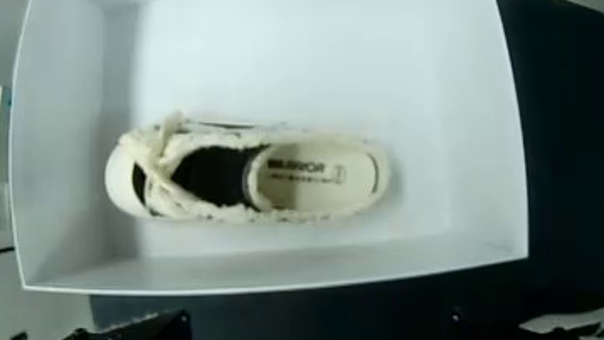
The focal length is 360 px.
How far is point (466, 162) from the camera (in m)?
0.29
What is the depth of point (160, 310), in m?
0.34
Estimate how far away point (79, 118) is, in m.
0.29
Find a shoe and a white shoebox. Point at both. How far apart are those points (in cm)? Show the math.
Shoe: pixel (179, 167), depth ≈ 28.4 cm
White shoebox: pixel (335, 10), depth ≈ 33.9 cm
Difference across the image ≈ 21.8 cm
Depth difference = 33.9 − 28.4 = 5.5 cm
Distance = √(difference across the image² + depth difference²) = √(21.8² + 5.5²) = 22.5 cm
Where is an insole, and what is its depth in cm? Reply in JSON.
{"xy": [313, 175], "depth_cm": 31.7}
